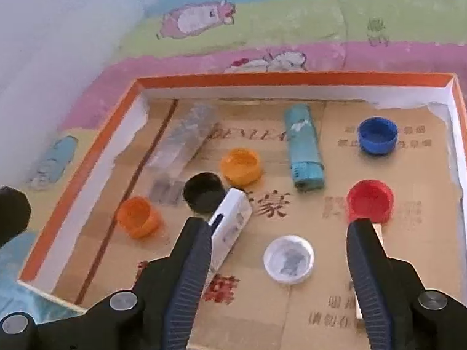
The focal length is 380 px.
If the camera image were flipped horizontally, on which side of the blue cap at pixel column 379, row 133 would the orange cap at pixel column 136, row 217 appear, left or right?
right
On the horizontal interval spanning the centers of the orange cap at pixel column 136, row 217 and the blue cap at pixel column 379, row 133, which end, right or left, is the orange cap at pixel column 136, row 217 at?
left
